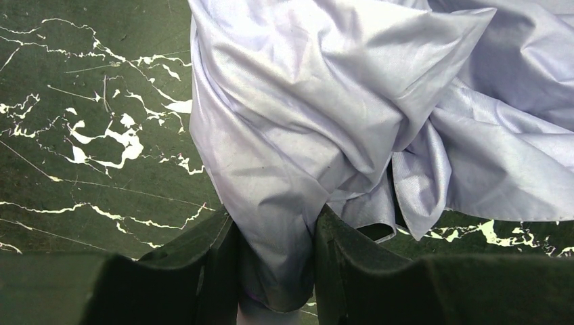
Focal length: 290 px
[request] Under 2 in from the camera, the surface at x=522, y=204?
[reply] no
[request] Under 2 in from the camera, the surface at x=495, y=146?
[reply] no
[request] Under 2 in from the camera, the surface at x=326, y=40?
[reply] no
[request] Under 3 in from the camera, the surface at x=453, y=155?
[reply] no
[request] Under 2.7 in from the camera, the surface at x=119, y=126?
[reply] no
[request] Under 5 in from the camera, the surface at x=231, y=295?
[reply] yes
